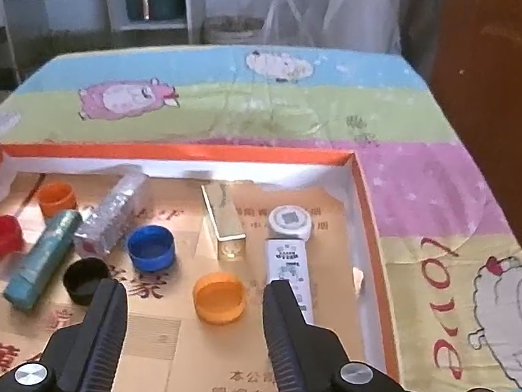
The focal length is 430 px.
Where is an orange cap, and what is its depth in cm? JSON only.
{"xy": [219, 294], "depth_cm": 24.3}
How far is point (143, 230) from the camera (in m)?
0.28
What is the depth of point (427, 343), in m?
0.21
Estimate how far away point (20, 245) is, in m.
0.29
